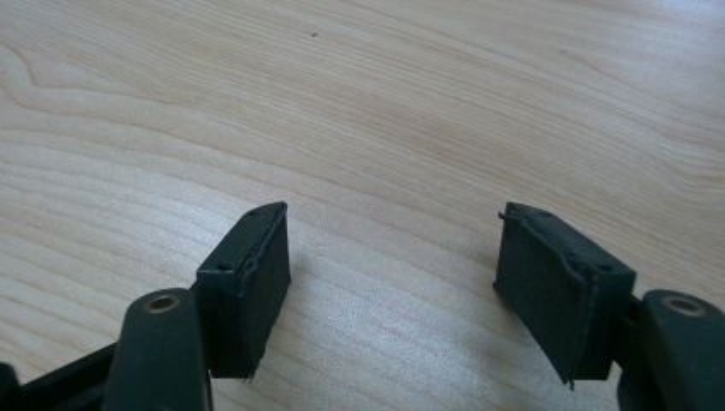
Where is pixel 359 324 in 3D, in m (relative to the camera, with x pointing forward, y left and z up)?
(0.104, 0.001, -0.033)

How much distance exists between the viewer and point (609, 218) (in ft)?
0.389

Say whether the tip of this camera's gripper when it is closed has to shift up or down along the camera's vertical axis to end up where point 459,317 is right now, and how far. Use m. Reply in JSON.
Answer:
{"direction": "down", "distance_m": 0.025}

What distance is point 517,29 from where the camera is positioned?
16.3 centimetres

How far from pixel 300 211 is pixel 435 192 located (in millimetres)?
45

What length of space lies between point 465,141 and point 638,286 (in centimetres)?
6.9

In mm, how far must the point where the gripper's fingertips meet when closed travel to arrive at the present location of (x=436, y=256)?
17

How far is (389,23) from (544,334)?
142mm

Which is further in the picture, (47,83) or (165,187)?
(47,83)

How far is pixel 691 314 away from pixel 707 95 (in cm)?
12.9

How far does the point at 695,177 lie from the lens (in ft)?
0.413

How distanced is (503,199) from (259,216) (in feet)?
0.263

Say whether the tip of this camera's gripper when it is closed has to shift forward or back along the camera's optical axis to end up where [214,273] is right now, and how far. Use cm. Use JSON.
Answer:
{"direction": "back", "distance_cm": 5.0}

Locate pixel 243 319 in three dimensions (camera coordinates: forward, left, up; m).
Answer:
(0.064, 0.021, -0.020)

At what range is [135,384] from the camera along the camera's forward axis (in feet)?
0.153

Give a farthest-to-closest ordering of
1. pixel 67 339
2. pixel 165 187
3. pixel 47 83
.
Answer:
1. pixel 47 83
2. pixel 165 187
3. pixel 67 339

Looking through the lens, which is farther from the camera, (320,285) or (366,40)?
(366,40)

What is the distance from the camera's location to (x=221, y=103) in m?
0.142

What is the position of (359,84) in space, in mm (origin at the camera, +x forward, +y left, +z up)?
(147, 1, 48)

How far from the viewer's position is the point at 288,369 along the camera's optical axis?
0.321 ft

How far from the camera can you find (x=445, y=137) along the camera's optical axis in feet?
0.440

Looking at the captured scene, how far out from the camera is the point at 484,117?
0.139m

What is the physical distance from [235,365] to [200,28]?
0.153 metres

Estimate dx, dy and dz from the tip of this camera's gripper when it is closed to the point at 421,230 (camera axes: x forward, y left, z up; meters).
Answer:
(0.005, -0.010, -0.001)

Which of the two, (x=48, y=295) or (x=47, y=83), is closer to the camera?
(x=48, y=295)

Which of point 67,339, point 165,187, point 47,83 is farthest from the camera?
point 47,83

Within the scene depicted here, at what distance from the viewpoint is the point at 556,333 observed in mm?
74
